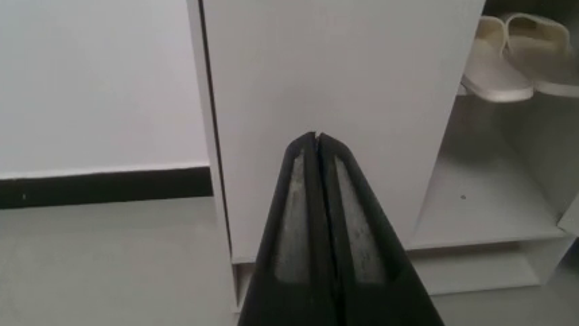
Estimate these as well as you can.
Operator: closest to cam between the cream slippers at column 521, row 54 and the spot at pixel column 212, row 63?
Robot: spot at pixel column 212, row 63
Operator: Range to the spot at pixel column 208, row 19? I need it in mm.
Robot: 352
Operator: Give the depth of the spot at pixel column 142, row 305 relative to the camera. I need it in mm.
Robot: 685
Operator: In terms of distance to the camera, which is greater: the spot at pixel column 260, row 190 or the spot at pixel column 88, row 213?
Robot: spot at pixel column 88, row 213
